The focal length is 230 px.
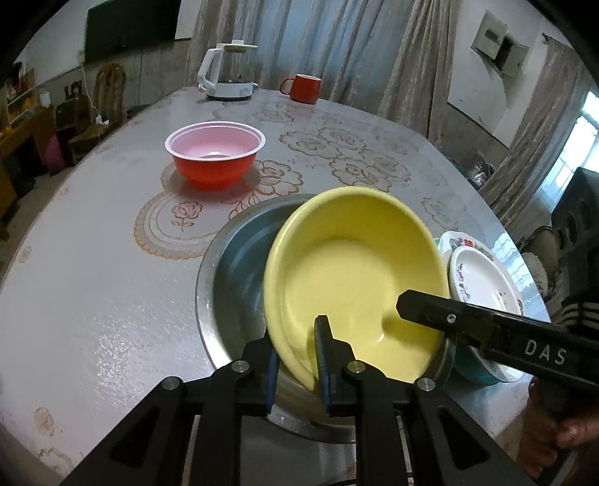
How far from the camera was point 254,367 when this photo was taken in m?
0.077

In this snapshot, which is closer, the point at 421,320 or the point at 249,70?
the point at 421,320

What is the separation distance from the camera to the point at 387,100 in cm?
140.5

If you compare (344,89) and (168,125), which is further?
(344,89)

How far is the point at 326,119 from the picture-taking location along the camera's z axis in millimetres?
505

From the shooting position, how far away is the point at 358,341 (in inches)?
5.53

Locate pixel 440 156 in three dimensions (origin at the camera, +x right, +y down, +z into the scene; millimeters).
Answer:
(491, -360, 622)

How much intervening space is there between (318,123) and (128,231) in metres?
0.461

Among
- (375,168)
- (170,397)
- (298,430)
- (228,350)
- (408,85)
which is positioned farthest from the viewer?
(408,85)

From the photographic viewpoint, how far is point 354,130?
0.498 meters

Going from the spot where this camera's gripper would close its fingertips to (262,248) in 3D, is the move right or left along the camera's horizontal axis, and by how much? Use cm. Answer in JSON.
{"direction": "left", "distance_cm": 2.5}

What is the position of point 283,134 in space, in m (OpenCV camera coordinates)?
(-0.026, -0.235, 0.380)

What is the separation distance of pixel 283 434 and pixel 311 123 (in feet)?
1.783

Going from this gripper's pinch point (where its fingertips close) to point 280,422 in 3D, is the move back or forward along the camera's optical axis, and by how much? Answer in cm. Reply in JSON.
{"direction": "back", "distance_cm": 5.0}

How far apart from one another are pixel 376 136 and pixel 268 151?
36.0 centimetres

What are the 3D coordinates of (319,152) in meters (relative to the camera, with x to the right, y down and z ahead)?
(0.037, -0.185, 0.361)

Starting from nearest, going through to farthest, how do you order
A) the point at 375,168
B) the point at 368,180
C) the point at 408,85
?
the point at 368,180 → the point at 375,168 → the point at 408,85

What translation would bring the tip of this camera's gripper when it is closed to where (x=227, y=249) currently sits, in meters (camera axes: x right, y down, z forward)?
(-0.042, -0.042, 0.004)

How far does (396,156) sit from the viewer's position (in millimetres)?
458

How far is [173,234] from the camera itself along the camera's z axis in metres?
0.193

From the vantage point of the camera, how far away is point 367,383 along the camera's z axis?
67 mm

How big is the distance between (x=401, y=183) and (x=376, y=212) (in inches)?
11.59

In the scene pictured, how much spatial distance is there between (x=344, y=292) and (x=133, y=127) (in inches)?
19.90

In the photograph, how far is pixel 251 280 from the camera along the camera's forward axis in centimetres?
16.1

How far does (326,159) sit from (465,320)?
331mm

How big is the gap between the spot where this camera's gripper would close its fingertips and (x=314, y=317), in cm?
1.0
